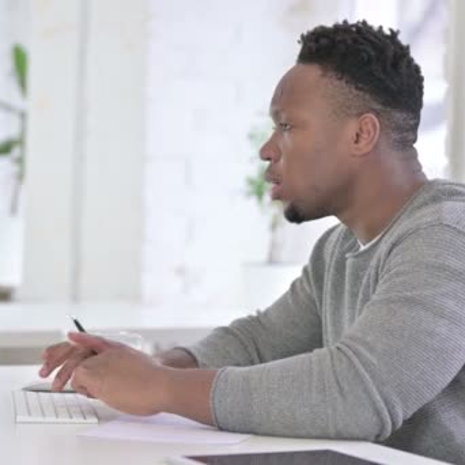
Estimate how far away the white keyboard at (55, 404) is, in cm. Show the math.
Endpoints: (13, 406), (94, 409)
Actual span ≈ 11.1 cm
Apparent span = sqrt((94 - 13)^2 + (409 - 406)^2) = 81 px
Focal length ≈ 1990 px
Depth = focal length * actual span / apparent span = 1990 * 11.1 / 81 = 272.7 cm
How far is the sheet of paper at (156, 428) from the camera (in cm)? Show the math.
Endpoints: (88, 429), (248, 436)
Actual span ≈ 20.7 cm
Apparent span = sqrt((248 - 88)^2 + (436 - 429)^2) = 160 px
Depth = focal length * actual span / apparent span = 1990 * 20.7 / 160 = 257.5 cm
